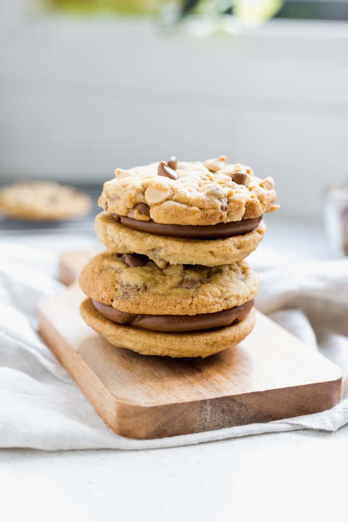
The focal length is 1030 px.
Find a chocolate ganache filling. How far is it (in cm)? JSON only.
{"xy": [175, 319], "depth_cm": 45.9}
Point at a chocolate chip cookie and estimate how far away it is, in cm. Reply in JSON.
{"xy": [189, 195], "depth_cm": 44.5}
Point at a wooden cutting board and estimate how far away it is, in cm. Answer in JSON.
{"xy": [187, 381], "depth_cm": 46.1}
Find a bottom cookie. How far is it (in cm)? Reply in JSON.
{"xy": [167, 340], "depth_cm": 46.0}
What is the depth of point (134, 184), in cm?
45.6
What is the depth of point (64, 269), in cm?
60.3
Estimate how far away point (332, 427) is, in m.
0.46
